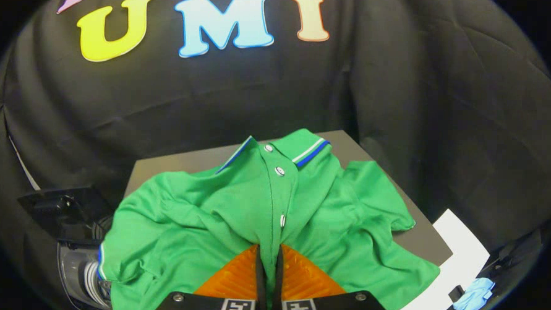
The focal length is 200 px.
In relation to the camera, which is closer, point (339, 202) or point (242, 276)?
point (242, 276)

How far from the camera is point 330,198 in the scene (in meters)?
0.21

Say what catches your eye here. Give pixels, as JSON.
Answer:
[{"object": "green buttoned polo shirt", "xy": [219, 217]}]

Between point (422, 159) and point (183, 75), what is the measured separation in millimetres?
1053

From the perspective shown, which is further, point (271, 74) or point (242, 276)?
point (271, 74)

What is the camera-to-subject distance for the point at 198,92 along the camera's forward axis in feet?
2.33

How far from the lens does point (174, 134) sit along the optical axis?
752 mm

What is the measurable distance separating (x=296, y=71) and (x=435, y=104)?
60.6cm

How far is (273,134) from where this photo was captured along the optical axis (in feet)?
3.02

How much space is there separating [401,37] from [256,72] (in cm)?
66.3

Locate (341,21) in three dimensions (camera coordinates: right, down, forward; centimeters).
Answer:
(30.7, -71.6, 70.9)

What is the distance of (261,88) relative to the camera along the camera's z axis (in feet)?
2.58

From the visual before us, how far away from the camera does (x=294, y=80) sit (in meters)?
0.81

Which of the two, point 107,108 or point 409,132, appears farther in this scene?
point 409,132

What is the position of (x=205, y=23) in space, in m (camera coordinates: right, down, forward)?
(-0.258, -0.569, 0.567)

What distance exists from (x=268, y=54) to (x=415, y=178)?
2.909 ft

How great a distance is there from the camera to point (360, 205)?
0.665 feet

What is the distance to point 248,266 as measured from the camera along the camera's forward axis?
10.5cm
